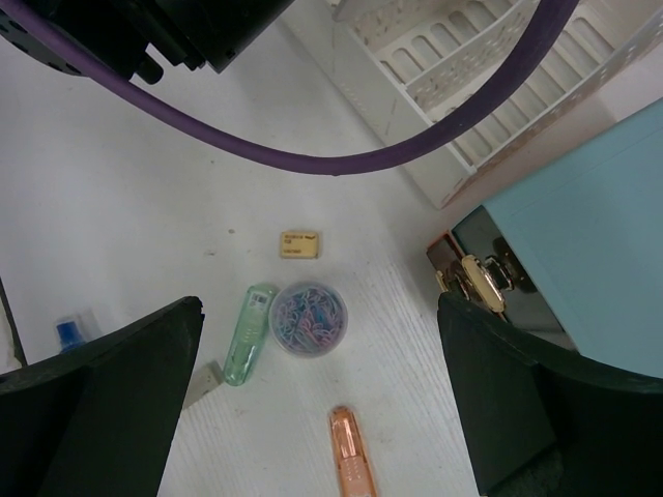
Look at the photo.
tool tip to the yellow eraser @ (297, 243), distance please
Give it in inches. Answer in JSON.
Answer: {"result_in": 8.4}
